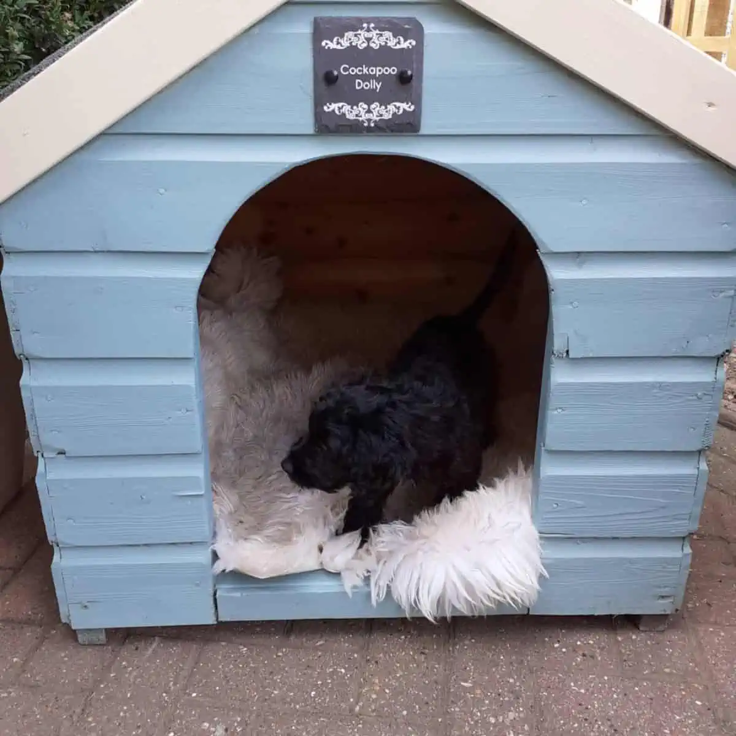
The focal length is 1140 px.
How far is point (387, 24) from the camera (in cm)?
104.2
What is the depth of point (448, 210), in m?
1.652
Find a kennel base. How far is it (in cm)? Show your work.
Position in the image: (322, 591)
Edges: (57, 591), (684, 578)
Size in the image = sqrt((684 - 57)^2 + (591 - 578)^2) = 627 px
Physical size ≈ 68.0 cm
Distance from the camera = focal length * physical size / size in the image = 1140 * 68.0 / 627 = 123.6 cm
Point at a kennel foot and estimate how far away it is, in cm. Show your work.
Position in the image: (652, 622)
Edges: (633, 622), (670, 621)
Size in the image = sqrt((670 - 633)^2 + (622 - 621)^2) = 37 px
Physical size ≈ 4.0 cm
Distance from the camera = focal length * physical size / size in the image = 1140 * 4.0 / 37 = 123.2 cm
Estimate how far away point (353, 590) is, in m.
1.237
